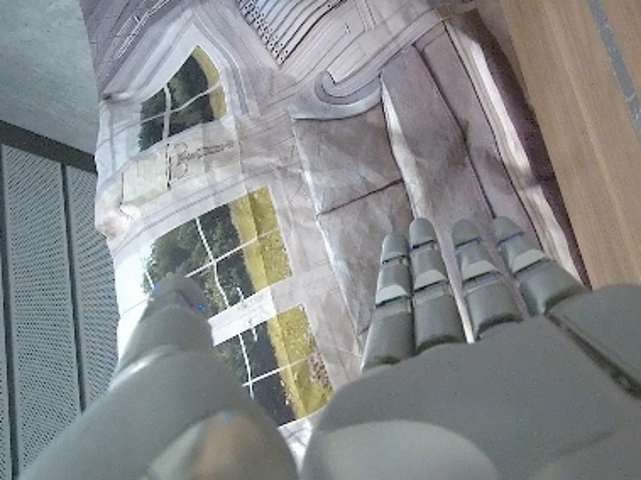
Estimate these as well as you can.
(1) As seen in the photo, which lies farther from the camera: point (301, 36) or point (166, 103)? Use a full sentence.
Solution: Comparing point (166, 103) and point (301, 36), the more distant object is point (166, 103).
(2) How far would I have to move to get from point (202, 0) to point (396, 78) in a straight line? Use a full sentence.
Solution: The 3D distance between point (202, 0) and point (396, 78) comes to 39.8 centimeters.
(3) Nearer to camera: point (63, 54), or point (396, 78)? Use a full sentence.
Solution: Looking at point (63, 54) and point (396, 78), the camera sits closer to point (396, 78).
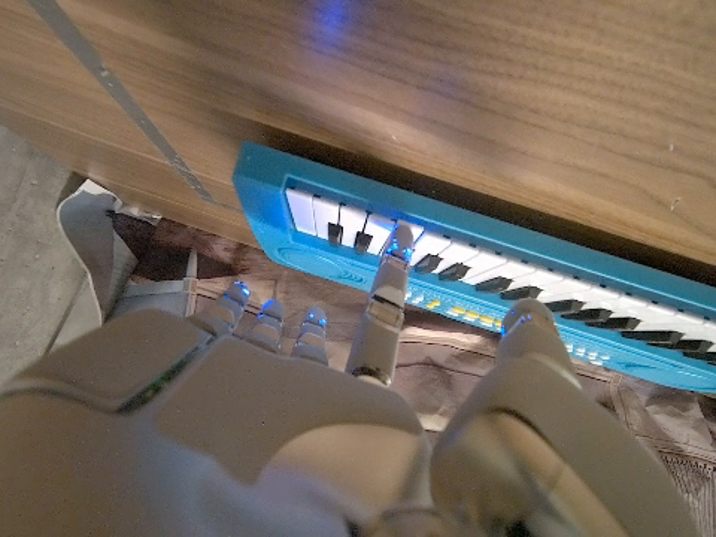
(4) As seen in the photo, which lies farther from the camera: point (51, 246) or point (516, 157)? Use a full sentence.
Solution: Comparing point (516, 157) and point (51, 246), the more distant object is point (51, 246).
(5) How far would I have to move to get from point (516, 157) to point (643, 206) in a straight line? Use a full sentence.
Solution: The 3D distance between point (516, 157) and point (643, 206) comes to 6.5 centimeters.
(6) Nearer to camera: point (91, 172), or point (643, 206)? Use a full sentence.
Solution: Looking at point (91, 172) and point (643, 206), the camera sits closer to point (643, 206).
